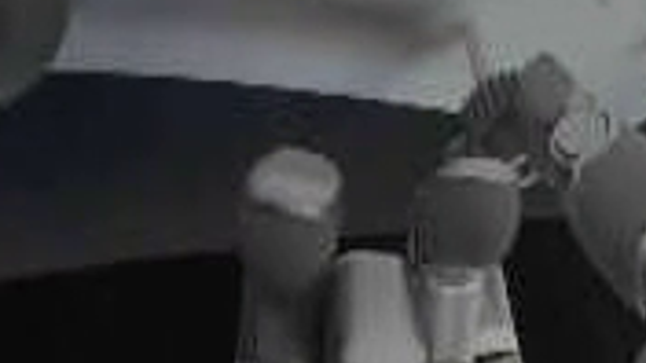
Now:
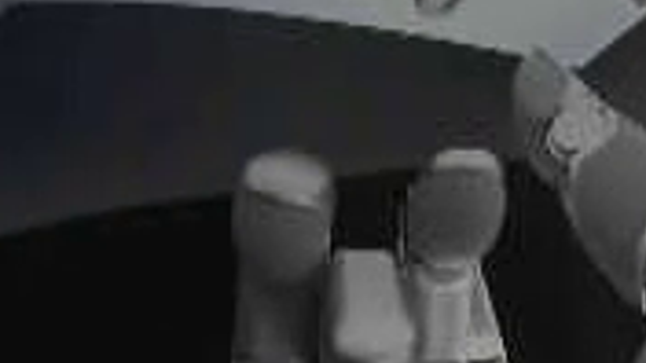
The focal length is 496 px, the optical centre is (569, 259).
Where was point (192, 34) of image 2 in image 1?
[228, 105]
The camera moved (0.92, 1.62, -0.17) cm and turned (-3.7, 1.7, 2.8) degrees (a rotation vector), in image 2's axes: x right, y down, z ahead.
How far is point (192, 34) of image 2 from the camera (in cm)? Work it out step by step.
Match in image 1: (228, 105)
Lens distortion: too large to triangulate
Depth ≈ 12.1 cm
